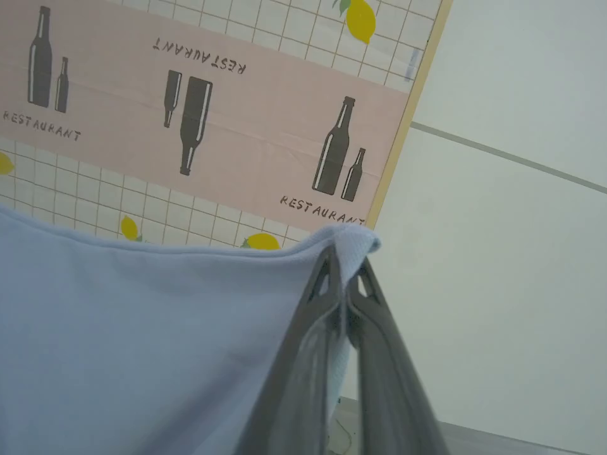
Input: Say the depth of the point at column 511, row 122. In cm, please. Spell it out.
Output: Seventy-one centimetres
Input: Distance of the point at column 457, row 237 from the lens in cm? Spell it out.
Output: Seventy-nine centimetres
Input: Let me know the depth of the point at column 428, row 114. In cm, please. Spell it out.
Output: Seventy-three centimetres
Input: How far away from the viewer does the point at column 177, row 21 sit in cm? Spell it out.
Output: Fifty-nine centimetres
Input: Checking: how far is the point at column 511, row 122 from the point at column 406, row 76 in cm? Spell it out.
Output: Thirty-five centimetres
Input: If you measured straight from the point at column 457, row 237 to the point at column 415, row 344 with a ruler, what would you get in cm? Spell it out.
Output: Thirty-three centimetres
